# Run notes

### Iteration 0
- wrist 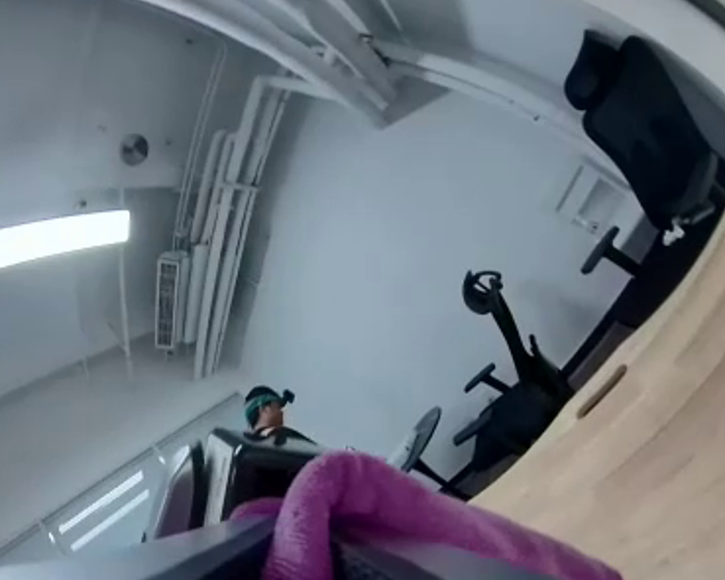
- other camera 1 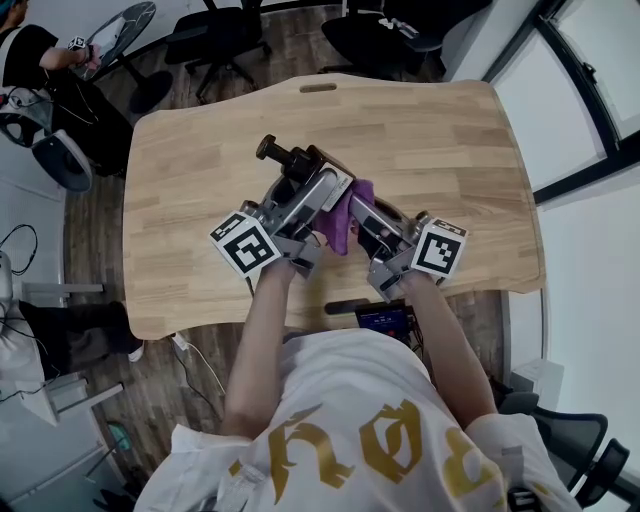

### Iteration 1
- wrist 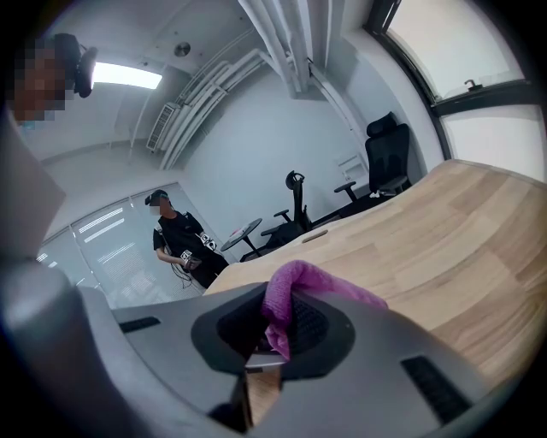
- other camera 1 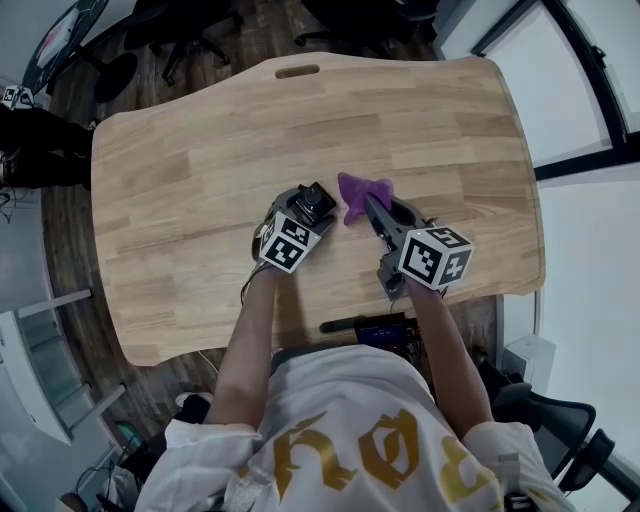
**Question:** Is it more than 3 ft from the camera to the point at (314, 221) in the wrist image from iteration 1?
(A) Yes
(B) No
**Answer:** (A)

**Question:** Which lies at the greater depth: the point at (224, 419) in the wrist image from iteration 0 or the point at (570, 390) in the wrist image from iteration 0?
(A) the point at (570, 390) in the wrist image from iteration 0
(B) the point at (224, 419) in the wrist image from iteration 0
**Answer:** (B)

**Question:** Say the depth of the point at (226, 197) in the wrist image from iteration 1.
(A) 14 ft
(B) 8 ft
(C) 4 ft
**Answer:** (B)

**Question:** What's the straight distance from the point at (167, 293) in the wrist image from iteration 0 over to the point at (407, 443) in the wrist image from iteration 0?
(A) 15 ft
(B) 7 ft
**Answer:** (B)

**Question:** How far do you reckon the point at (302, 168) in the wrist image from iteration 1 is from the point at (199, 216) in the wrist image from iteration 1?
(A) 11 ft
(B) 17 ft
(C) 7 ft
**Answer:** (C)

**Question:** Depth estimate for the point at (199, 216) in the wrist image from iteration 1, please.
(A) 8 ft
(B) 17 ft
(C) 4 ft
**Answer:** (A)

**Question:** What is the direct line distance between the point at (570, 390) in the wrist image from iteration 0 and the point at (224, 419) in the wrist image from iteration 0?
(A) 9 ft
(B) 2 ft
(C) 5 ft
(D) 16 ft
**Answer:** (A)

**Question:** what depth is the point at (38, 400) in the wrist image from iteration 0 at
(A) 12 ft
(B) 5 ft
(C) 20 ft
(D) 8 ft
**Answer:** (B)

